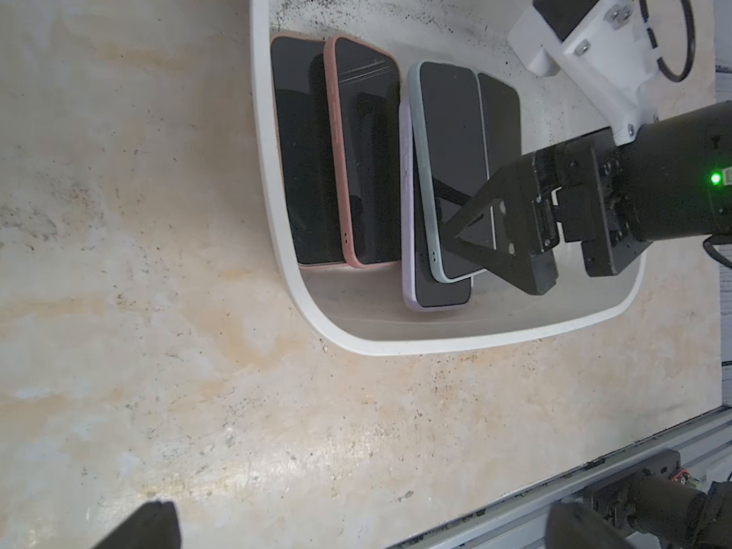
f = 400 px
Q: how far r the fingers from the phone near 362,73
Measure in millimeters. Format: JSON
A: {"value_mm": 255}
